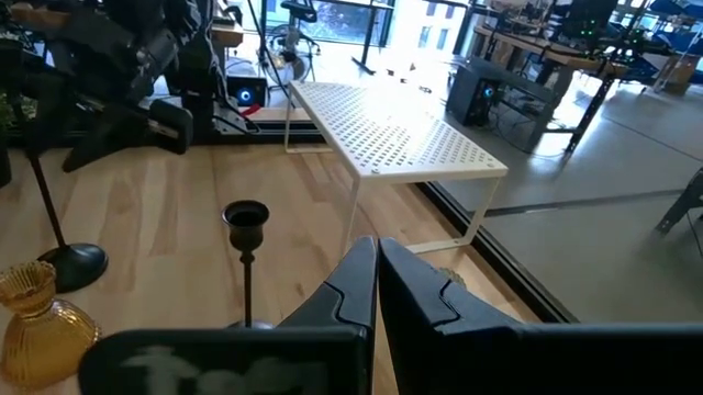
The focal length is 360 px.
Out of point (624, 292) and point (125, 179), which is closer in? Point (125, 179).
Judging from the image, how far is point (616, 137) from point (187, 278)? 485.7 cm.
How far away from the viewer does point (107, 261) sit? 39.6 cm.
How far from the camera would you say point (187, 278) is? 40.2 cm.
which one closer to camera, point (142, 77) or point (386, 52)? Point (142, 77).
